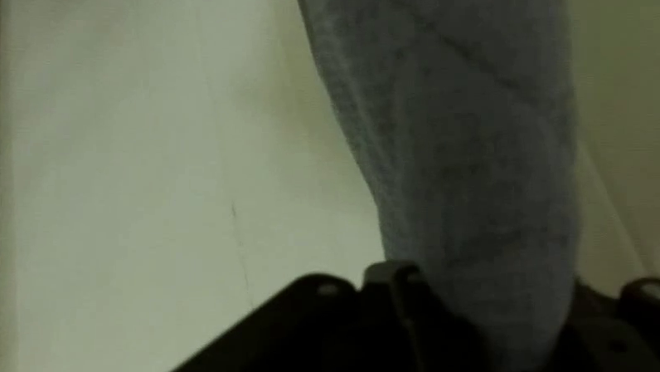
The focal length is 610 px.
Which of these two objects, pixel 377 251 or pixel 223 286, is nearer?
pixel 377 251

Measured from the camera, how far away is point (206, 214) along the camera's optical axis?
0.492m

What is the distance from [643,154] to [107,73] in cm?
52.4

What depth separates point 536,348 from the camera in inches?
4.37

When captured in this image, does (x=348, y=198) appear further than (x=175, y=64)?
No

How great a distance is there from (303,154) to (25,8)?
564 mm

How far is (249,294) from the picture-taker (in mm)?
444

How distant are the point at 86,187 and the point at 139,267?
0.134 metres

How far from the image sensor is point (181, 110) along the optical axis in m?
0.543

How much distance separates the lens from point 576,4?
0.331m

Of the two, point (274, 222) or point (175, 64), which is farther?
point (175, 64)

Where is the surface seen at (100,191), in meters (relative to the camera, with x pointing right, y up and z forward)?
(-0.224, -0.005, 0.598)

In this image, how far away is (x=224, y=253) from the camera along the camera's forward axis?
469mm

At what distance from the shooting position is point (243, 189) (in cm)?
47.1

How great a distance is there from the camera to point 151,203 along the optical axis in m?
0.543

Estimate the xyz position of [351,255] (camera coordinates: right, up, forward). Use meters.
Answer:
(0.014, -0.045, 0.393)

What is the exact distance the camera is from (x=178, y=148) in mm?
533

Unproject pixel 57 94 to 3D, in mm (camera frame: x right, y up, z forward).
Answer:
(-309, 104, 697)

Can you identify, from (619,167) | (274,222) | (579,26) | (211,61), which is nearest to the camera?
(619,167)

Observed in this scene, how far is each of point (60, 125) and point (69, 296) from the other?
0.196 meters

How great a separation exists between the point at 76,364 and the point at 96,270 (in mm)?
87

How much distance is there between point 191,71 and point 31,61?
1.087 feet

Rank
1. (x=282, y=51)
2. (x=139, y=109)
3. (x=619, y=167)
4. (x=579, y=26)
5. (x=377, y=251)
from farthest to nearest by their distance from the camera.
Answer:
(x=139, y=109) > (x=282, y=51) > (x=377, y=251) > (x=579, y=26) > (x=619, y=167)
